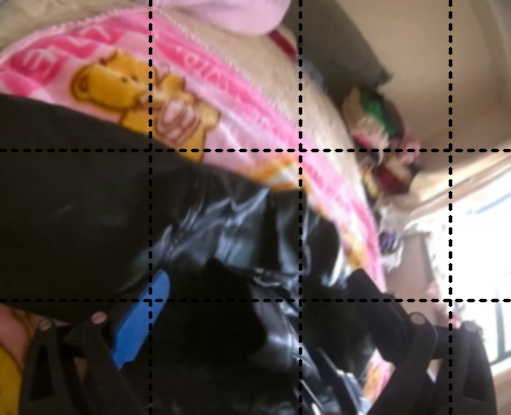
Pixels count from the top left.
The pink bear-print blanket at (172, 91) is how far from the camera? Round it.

10 in

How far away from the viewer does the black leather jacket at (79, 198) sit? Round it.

5 in

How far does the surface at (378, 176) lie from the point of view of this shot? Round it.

60 in

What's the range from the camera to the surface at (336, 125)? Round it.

46 in

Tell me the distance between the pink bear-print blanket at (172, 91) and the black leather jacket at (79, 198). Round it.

8 in

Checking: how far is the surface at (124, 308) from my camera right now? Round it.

3 in

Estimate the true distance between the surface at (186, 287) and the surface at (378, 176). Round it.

67 in

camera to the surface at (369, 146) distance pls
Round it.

55 in

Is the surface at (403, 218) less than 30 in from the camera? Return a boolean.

false

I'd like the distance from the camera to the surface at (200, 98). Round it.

12 in

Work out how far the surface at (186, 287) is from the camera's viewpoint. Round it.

7 in

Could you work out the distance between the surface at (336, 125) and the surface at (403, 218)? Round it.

40 in

